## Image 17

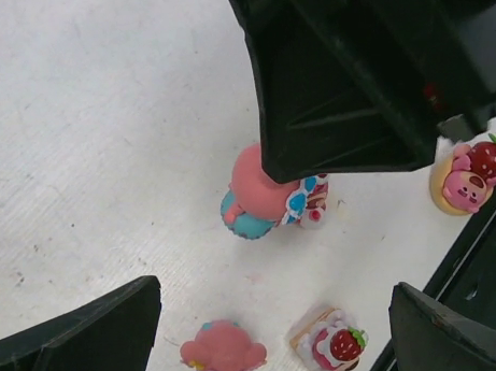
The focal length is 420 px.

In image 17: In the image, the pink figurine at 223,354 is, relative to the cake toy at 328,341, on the left.
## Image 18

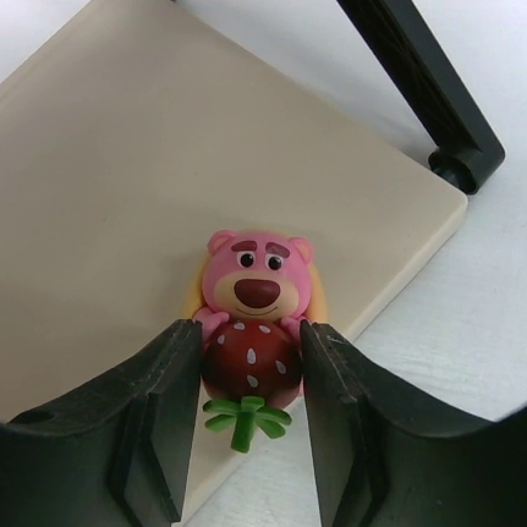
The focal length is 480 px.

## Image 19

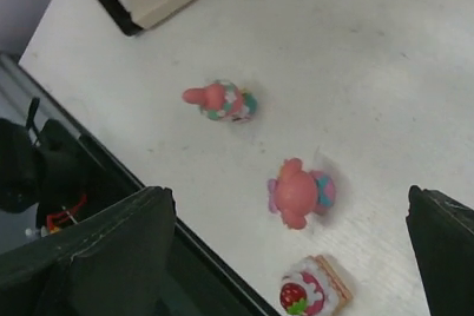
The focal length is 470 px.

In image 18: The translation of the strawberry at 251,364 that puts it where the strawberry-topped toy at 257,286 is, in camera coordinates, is 0 cm right, 2 cm up and 1 cm forward.
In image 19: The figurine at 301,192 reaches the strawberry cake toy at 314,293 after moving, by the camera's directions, 1 cm right, 8 cm down and 2 cm back.
